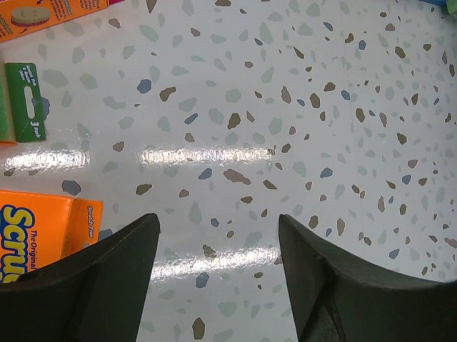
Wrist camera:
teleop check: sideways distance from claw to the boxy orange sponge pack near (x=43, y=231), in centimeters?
12.4cm to the left
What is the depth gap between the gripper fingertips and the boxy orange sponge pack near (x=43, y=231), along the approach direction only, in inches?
0.7in
